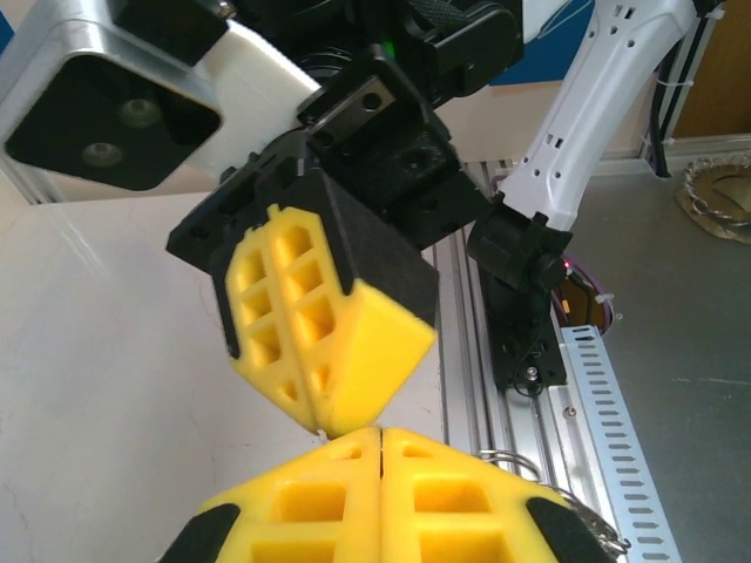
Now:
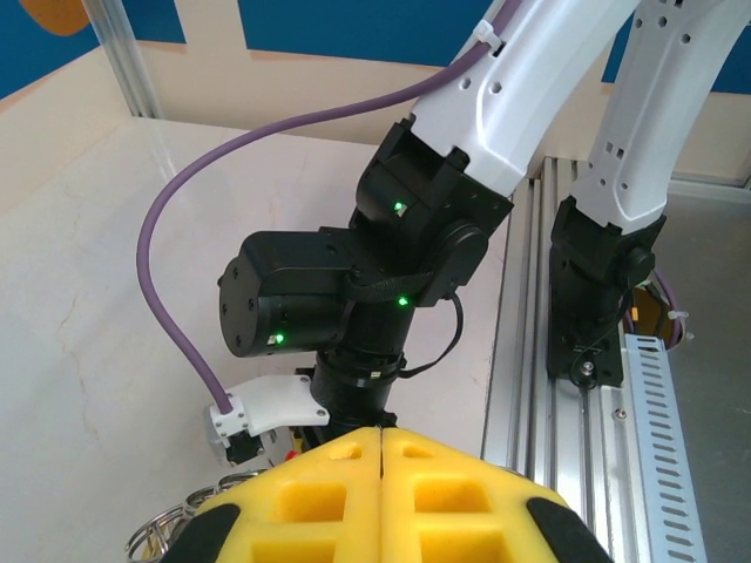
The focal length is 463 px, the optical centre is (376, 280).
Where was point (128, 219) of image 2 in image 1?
[45, 320]
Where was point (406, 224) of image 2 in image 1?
moved
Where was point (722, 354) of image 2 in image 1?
[650, 328]
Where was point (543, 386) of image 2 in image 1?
[495, 400]
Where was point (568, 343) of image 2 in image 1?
[509, 351]
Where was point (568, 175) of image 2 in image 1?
[480, 178]
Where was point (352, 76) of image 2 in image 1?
hidden
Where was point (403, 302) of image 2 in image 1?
moved
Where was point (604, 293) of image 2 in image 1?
[531, 299]
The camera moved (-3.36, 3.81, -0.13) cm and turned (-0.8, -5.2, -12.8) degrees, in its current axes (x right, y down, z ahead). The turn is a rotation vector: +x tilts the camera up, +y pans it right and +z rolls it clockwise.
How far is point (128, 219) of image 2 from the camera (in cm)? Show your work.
Same point in image 1: (45, 320)
Lens distortion: small
Without the rotation = (45, 320) rotated by (0.8, 5.2, 12.8) degrees = (105, 246)
Shift in y = 246 - 219 = 27 px
Pixels from centre = 246 - 280 = -34 px
Depth = (focal length · move down - pixels from centre · move ahead) / shift = (463 · 3.81 - (-34) · (-0.13)) / 27 = (1764.03 - 4.42) / 27 = 1759.61 / 27 = 65.2 cm
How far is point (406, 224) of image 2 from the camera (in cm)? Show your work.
Same point in image 1: it moved, so can't triangulate
Depth by eye ≈ 25.3 cm
